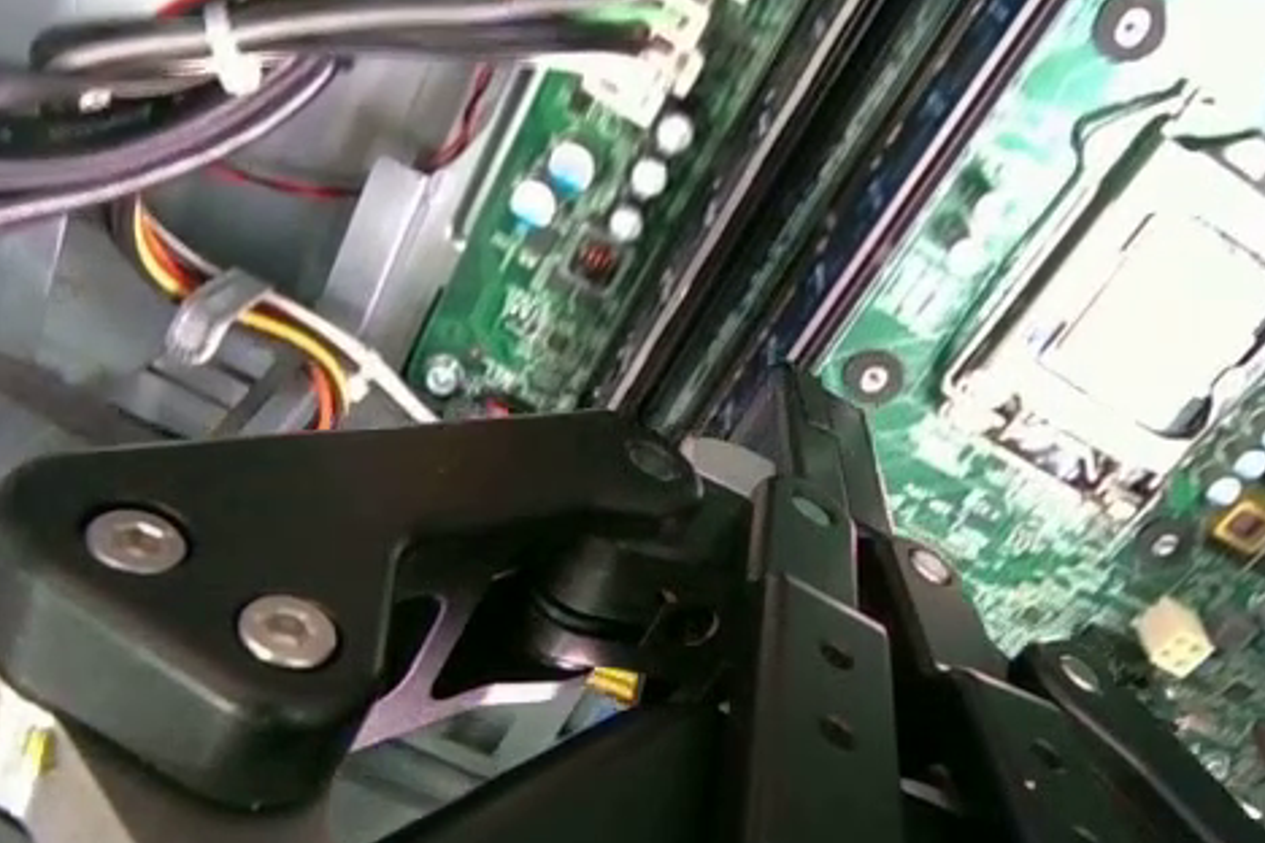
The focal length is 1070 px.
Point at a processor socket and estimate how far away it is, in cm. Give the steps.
Pixel: (1171, 274)
Opposite edges: (1062, 434), (1239, 175)
Apparent size = √((1239 - 1062)² + (434 - 175)²) = 314 px
Actual size ≈ 5.5 cm
Distance = focal length × actual size / apparent size = 1070 × 5.5 / 314 = 18.7 cm
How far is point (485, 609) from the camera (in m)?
0.11
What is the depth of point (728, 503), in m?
0.13
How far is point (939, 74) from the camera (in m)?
0.17
